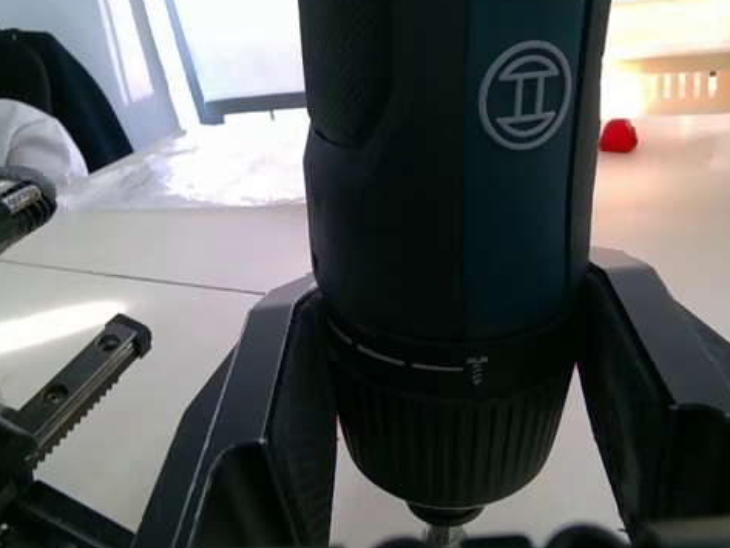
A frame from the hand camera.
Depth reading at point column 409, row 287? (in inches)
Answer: About 3 inches.
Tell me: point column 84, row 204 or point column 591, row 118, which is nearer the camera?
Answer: Point column 591, row 118.
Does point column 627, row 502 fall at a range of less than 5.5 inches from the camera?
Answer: Yep.
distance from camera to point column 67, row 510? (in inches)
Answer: About 6 inches.
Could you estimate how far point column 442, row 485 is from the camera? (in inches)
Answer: About 4 inches.
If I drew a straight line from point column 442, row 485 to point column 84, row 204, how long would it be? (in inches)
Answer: About 22 inches.
